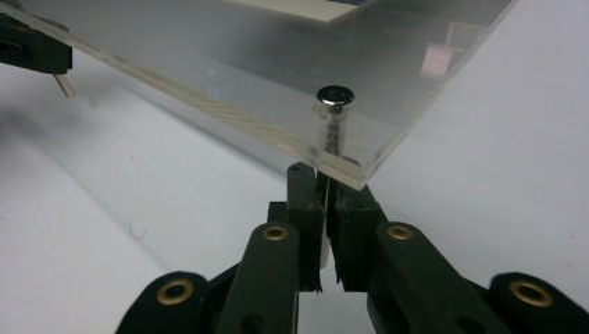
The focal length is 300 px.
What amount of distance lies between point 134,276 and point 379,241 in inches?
4.96

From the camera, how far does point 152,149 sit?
0.19m

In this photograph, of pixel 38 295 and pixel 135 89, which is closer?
pixel 38 295

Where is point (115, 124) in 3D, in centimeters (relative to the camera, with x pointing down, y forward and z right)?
(-3.0, 21.2, -12.6)

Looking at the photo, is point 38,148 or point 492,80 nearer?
point 492,80

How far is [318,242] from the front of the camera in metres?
0.08

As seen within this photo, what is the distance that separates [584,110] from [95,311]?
0.26 m

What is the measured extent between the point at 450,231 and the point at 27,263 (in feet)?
0.69

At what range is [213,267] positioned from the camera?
0.14 m

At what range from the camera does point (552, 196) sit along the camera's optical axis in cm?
13.2

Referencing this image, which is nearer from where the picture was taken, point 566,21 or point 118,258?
point 118,258

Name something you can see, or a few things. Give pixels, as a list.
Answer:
- panel [229, 63]

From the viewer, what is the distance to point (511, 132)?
155 mm

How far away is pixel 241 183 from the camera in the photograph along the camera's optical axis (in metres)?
0.16

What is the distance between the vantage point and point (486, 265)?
0.12 meters

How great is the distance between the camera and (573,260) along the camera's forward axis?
0.381ft

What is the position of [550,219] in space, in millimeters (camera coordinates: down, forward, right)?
(22, 126, 108)

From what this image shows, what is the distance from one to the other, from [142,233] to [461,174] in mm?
163
